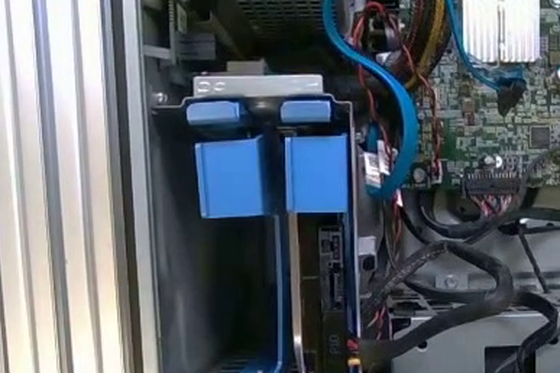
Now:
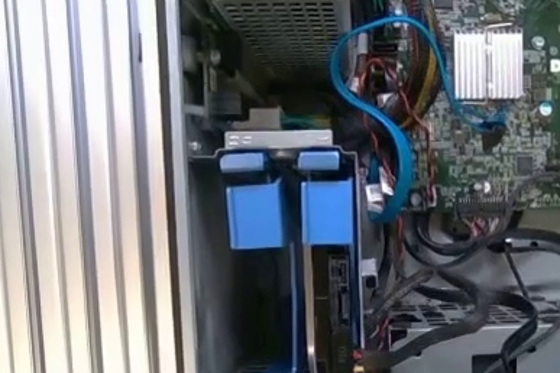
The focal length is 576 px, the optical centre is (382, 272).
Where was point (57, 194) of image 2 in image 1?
[20, 170]
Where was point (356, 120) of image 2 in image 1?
[353, 79]
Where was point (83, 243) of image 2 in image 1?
[49, 225]
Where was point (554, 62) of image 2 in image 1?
out of view
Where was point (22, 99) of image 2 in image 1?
out of view
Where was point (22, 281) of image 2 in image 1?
out of view
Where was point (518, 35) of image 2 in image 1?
out of view
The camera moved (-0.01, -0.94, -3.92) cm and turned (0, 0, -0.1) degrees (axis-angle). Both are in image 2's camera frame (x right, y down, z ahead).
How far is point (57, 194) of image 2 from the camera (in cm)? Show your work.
Same point in image 1: (20, 170)
Lens distortion: small
With the camera's turn undone = (20, 170) rotated by (0, 0, 0.1) degrees = (20, 169)
Shift in x = 20 - 57 = -37 px
Pixels from centre = 20 - 382 = -362 px
Depth = (focal length * move right - pixels from centre * move ahead) / shift = (576 * (-0.01) - (-362) * (-3.92)) / (-37) = (-5.76 - 1419.04) / (-37) = -1424.8 / (-37) = 38.5 cm
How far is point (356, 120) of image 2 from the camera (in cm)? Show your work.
Same point in image 1: (353, 79)
Lens distortion: small
With the camera's turn undone = (353, 79) rotated by (0, 0, 0.1) degrees = (353, 79)
Shift in y = 79 - 120 = -41 px
Pixels from centre = 79 - 272 = -193 px
Depth = (focal length * move down - pixels from centre * move ahead) / shift = (576 * (-0.94) - (-193) * (-3.92)) / (-41) = (-541.44 - 756.56) / (-41) = -1298 / (-41) = 31.7 cm
